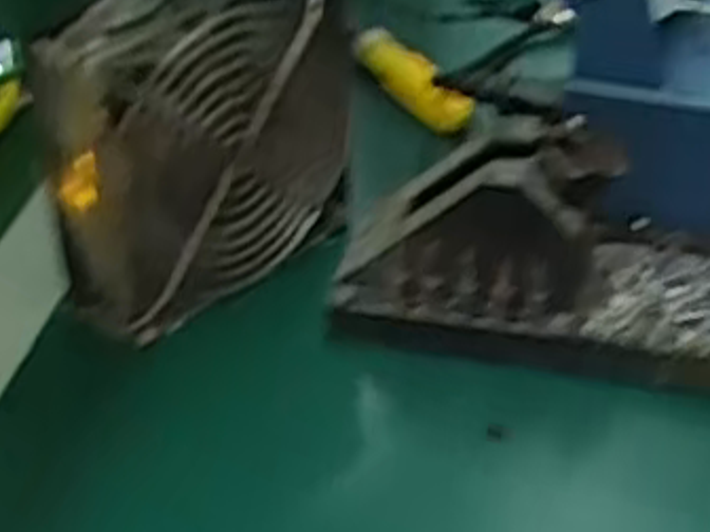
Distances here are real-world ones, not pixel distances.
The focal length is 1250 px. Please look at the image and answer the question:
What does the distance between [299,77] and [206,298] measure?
0.091 meters

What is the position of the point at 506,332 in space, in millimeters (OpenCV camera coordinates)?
(54, 24, 452)

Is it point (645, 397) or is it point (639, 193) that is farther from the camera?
point (639, 193)

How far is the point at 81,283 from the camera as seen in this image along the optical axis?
1.583ft

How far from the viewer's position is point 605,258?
0.497 metres

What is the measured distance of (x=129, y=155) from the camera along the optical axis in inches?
16.60

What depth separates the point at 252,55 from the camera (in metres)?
0.453

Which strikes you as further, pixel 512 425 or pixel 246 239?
pixel 246 239

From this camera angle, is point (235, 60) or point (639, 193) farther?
point (639, 193)

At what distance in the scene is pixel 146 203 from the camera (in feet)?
1.464

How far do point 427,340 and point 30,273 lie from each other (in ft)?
0.501

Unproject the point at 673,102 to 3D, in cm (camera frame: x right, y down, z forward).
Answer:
(11.7, -6.0, 46.6)

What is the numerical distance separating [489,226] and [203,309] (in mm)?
115

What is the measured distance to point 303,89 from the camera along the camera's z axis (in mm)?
476

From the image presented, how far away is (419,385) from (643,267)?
4.24 inches

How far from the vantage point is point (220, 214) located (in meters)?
0.468

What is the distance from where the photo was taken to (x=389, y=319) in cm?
46.2

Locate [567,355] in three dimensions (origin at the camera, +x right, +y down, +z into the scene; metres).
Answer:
(0.075, 0.032, 0.446)

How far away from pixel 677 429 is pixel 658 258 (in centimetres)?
8.0

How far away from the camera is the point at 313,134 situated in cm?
49.0

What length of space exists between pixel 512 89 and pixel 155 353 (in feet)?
0.600
